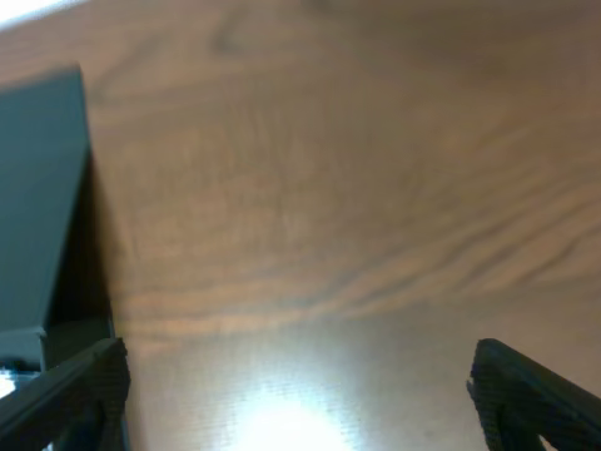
Not the pixel distance, the real one: how far is pixel (142,193) from pixel (445,41)? (Unit: cm) Round it. Format: JSON
=> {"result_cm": 29}
Between pixel (35,125) and pixel (220,288), how far is it? (Unit: cm) Round it. Format: JSON
=> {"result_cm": 25}
Range to pixel (142,193)? (Unit: cm) Round it. Format: JSON
=> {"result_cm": 37}
What's the distance from my viewpoint to pixel (346,380)? (Unit: cm) Round it. Format: JSON
=> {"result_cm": 34}
What's the distance to pixel (445,41) from the camera position? (Unit: cm) Round it. Format: JSON
=> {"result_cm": 33}
What's the depth to pixel (262,401)? (Unit: cm) Round it. Format: JSON
=> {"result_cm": 35}
